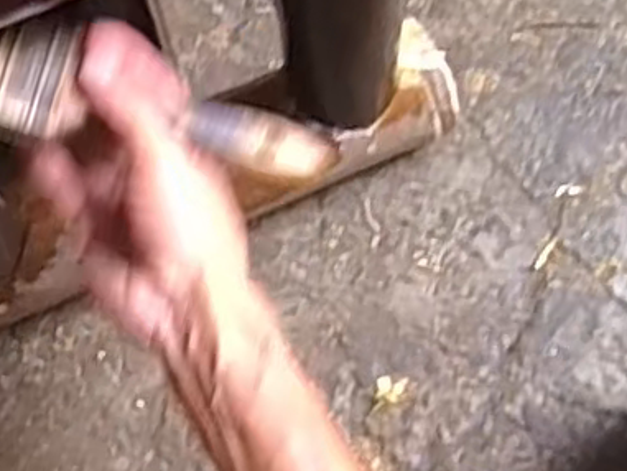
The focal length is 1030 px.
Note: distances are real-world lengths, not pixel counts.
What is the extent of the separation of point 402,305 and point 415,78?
0.460 ft

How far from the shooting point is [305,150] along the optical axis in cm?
48.6

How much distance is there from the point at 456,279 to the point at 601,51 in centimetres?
19.3

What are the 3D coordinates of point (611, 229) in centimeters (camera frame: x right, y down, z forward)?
(18.7, -0.4, 65.0)

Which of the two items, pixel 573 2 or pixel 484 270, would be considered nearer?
pixel 484 270

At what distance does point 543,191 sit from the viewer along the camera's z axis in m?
0.661

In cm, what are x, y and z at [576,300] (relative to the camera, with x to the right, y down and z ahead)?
(16.1, 4.0, 63.3)

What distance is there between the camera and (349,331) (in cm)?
63.9

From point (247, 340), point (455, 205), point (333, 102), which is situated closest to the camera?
point (247, 340)

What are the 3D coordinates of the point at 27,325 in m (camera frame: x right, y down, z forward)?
(-0.181, 0.057, 0.652)

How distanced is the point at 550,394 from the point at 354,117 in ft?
0.659

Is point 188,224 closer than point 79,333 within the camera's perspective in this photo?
Yes

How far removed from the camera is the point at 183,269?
43.0 centimetres

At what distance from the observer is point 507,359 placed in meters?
0.625

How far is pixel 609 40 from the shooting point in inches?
27.62

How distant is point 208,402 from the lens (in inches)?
16.61

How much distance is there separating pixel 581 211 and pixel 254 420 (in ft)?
1.076

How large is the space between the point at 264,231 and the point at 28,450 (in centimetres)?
19.7

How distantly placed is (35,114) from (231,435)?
6.35 inches

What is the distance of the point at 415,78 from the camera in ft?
1.992

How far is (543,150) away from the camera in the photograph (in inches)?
26.44

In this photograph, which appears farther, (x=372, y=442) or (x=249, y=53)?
(x=249, y=53)

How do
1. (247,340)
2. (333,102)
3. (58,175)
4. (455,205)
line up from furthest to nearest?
(455,205), (333,102), (58,175), (247,340)
